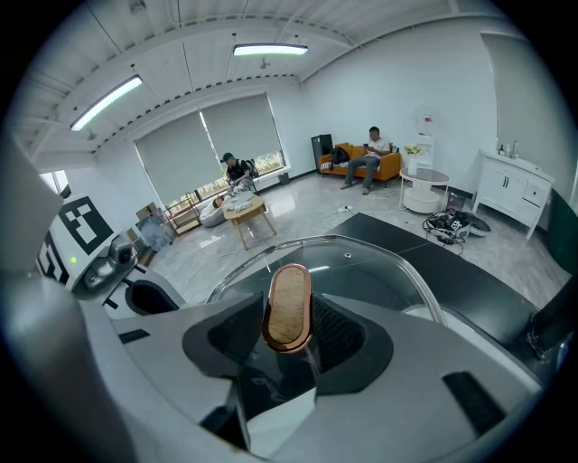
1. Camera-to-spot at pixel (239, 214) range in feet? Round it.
5
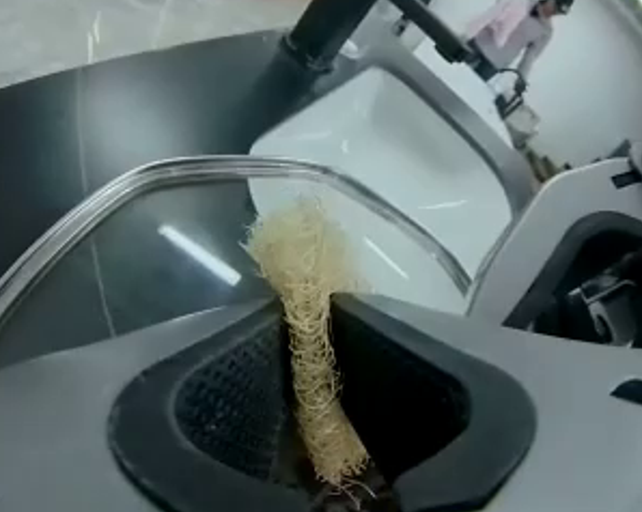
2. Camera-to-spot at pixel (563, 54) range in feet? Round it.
10
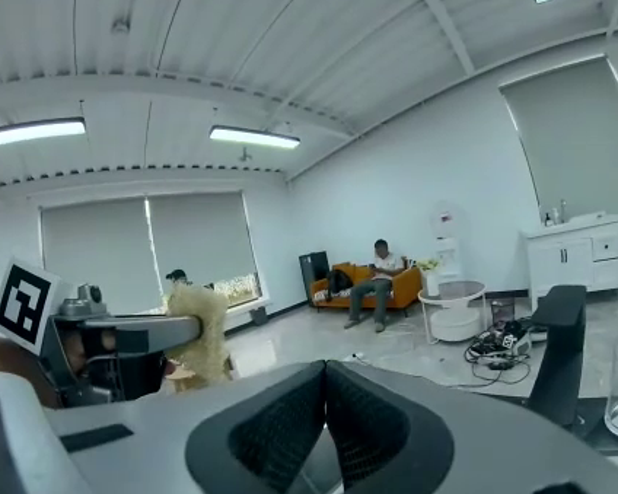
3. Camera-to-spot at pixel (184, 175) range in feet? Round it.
11
